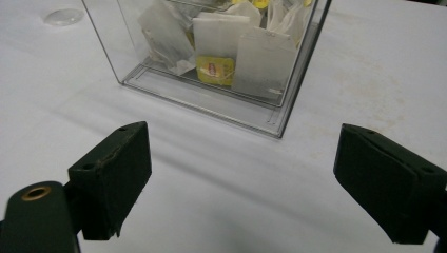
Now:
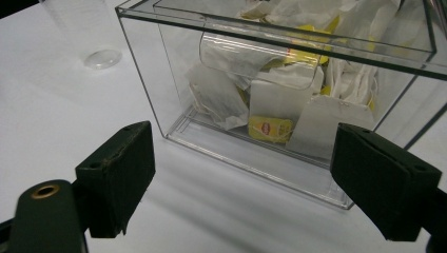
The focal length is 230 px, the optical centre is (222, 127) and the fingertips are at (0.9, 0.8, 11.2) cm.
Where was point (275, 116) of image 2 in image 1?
[218, 55]
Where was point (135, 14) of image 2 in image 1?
out of view
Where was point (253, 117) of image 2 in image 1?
[199, 58]
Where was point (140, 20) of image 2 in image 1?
out of view
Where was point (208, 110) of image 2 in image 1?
[161, 56]
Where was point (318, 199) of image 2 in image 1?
[258, 132]
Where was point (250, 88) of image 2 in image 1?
[193, 26]
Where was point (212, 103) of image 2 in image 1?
[164, 48]
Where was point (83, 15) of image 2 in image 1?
out of view
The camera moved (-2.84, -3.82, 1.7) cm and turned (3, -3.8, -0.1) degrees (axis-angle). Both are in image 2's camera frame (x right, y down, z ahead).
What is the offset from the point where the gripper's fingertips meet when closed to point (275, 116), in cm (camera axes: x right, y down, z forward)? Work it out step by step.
Same point in image 1: (218, 55)
Lens distortion: small
Corrected for the turn = (218, 55) rotated by (-3, 3.8, 0.1) degrees = (233, 68)
Parallax in y = 68 − 116 = -48 px
Pixels from centre = 68 − 127 = -59 px
Depth = (focal length × move down − pixels from centre × move ahead) / parallax = (230 × (-3.82) − (-59) × 1.7) / (-48) = (-878.6 − (-100.3)) / (-48) = -778.3 / (-48) = 16.2 cm
Right of the camera = (x − centre x) × depth / focal length = (275 − 222) × 16.2 / 230 = 3.7 cm
Down from the camera = (y − centre y) × depth / focal length = (116 − 127) × 16.2 / 230 = -0.8 cm
From the fingertips = (right, down, depth) − fingertips = (3.7, -0.8, 16.2) − (0.9, 0.8, 11.2) = (2.8, -1.6, 5.0) cm
Between the fingers? no
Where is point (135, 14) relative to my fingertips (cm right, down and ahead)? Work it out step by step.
Same point in image 1: out of view, so can't triangulate
Depth ≈ 11.8 cm
Right of the camera = (x − centre x) × depth / focal length = (135 − 222) × 11.8 / 230 = -4.5 cm
Down from the camera = (y − centre y) × depth / focal length = (14 − 127) × 11.8 / 230 = -5.8 cm
From the fingertips = (right, down, depth) − fingertips = (-4.5, -5.8, 11.8) − (0.9, 0.8, 11.2) = (-5.4, -6.6, 0.6) cm
Between the fingers? no
